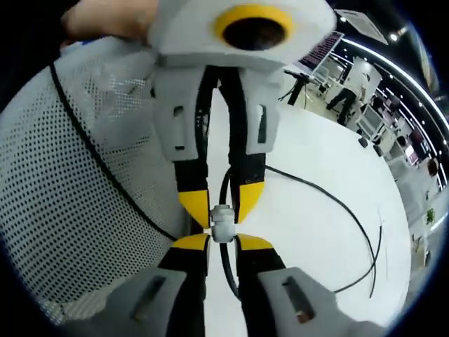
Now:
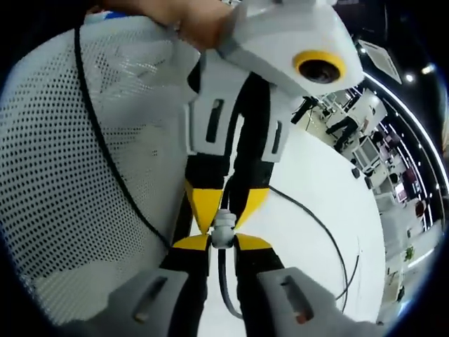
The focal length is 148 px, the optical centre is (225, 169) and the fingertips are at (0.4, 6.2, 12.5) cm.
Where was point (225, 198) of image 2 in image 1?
[223, 194]
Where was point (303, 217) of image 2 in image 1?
[317, 197]
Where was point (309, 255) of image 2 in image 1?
[330, 235]
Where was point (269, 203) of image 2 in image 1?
[279, 189]
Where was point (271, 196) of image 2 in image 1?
[280, 181]
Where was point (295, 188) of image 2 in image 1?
[304, 169]
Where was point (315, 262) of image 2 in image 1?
[337, 241]
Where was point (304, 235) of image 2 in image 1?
[321, 215]
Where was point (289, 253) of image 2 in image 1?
[308, 236]
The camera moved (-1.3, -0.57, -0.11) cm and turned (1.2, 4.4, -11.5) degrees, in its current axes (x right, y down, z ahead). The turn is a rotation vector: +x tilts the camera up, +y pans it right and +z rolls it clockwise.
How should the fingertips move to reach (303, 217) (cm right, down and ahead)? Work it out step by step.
Same point in image 1: (317, 197)
Lens distortion: too large to triangulate
Depth by eye ≈ 28.6 cm
Right of the camera ≈ 17.5 cm
Down from the camera ≈ 10.7 cm
From the fingertips = (right, down, depth) − fingertips = (17.5, 10.7, 28.6) − (0.4, 6.2, 12.5) = (17.1, 4.5, 16.1) cm
Between the fingers? no
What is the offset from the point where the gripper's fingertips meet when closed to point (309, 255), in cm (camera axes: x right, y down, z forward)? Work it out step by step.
Same point in image 1: (330, 235)
Lens distortion: too large to triangulate
Depth by eye ≈ 23.6 cm
Right of the camera ≈ 17.8 cm
Down from the camera ≈ 18.1 cm
From the fingertips = (right, down, depth) − fingertips = (17.8, 18.1, 23.6) − (0.4, 6.2, 12.5) = (17.4, 11.9, 11.1) cm
Between the fingers? no
